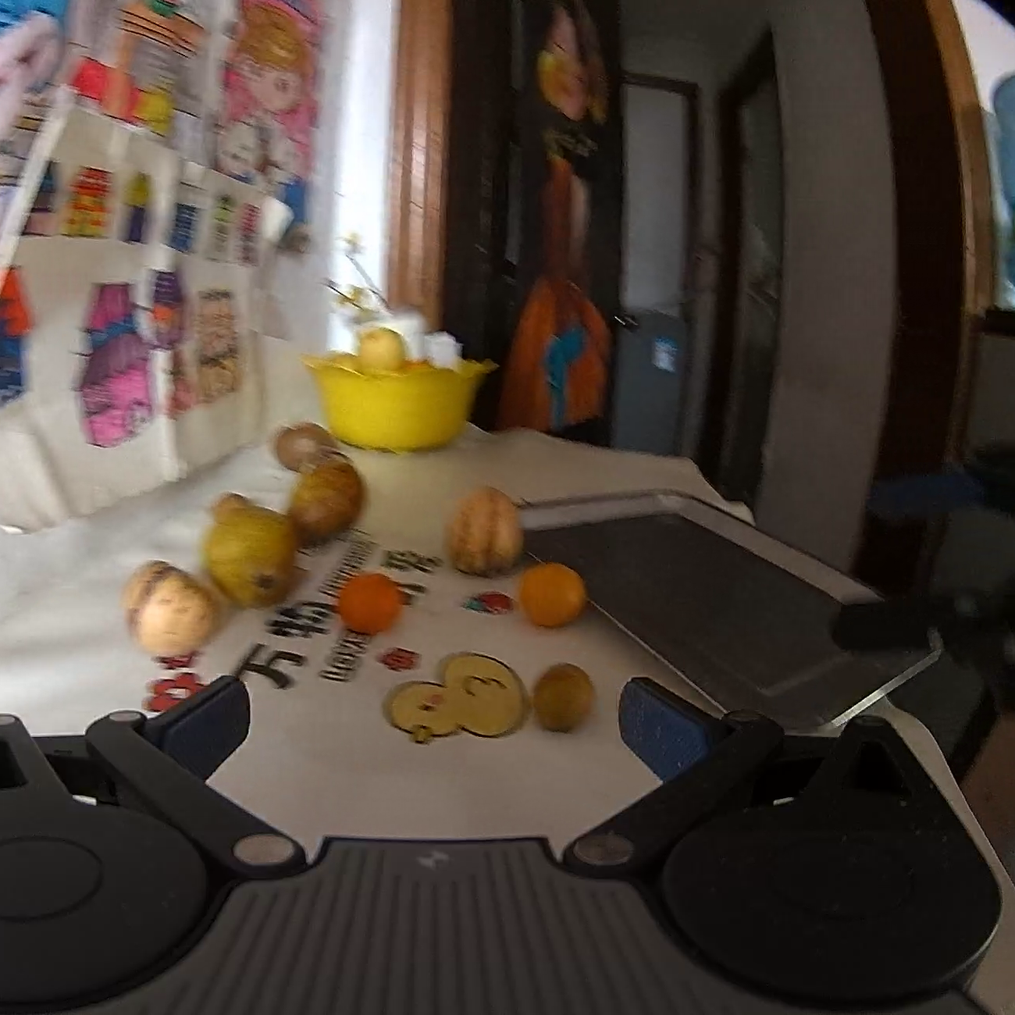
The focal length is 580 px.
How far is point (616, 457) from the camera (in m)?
0.683
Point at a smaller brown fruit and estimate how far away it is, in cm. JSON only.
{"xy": [565, 689], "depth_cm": 22.3}
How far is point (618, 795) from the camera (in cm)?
19.1
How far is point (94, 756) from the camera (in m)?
0.077
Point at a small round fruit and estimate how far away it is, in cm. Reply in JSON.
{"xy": [552, 590], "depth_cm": 30.2}
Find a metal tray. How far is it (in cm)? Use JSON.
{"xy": [738, 611], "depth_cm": 32.2}
